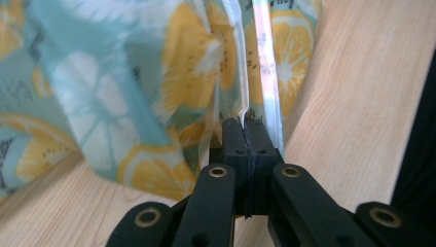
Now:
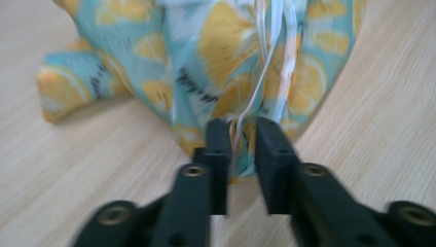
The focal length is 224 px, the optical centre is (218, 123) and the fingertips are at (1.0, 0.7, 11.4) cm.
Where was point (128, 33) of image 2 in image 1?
[8, 75]
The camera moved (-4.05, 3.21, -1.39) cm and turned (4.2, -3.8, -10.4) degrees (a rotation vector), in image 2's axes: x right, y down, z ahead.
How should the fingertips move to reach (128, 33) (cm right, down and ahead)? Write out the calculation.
Match in image 1: (8, 75)
Lens distortion: small
Without the rotation = (8, 75) rotated by (-4.2, 3.8, 10.4) degrees = (47, 61)
Shift in x = 47 - 128 = -81 px
Pixels from centre = 47 - 218 = -171 px
Depth = (focal length × move right - pixels from centre × move ahead) / shift = (224 × (-4.05) - (-171) × (-1.39)) / (-81) = (-907.2 - 237.69) / (-81) = -1144.89 / (-81) = 14.1 cm
Right of the camera = (x - centre x) × depth / focal length = (128 - 218) × 14.1 / 224 = -5.7 cm
Down from the camera = (y - centre y) × depth / focal length = (33 - 123) × 14.1 / 224 = -5.7 cm
Offset = (right, down, depth) - fingertips = (-5.7, -5.7, 14.1) - (1.0, 0.7, 11.4) = (-6.7, -6.4, 2.7) cm
Would closing now pinch that exact spot? no
